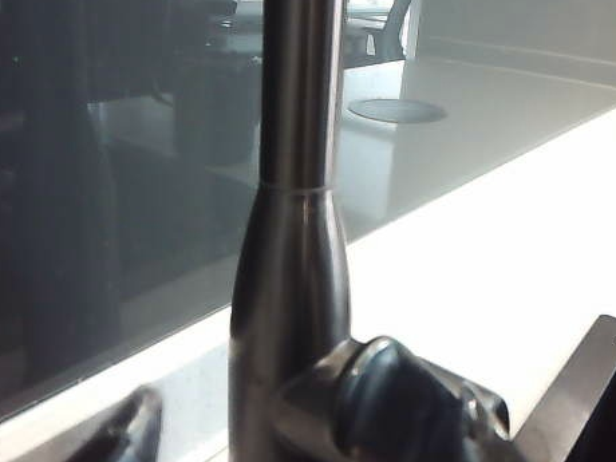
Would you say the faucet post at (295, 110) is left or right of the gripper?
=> Left.
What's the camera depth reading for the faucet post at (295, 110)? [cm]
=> 17.3cm.
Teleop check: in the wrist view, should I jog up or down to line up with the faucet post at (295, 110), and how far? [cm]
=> 0.9cm up.
